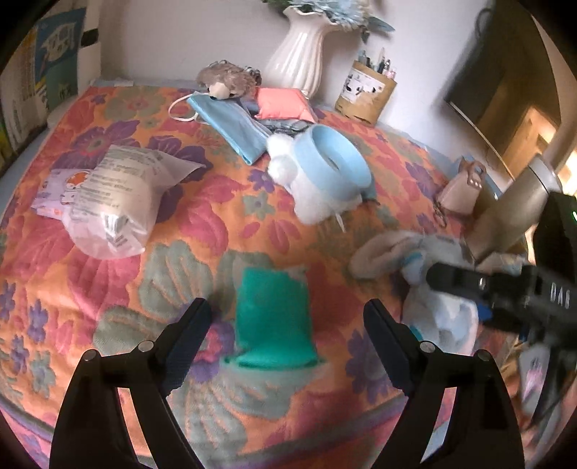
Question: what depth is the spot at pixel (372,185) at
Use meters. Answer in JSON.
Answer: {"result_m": 0.244}

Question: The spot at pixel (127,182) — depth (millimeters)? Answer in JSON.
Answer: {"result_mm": 98}

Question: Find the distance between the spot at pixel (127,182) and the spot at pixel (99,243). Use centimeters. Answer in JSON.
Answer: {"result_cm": 3.8}

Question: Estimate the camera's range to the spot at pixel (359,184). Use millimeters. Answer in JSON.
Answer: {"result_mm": 164}

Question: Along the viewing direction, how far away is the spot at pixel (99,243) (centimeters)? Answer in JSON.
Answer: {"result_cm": 9.2}

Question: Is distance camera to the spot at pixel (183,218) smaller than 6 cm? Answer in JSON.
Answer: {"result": false}

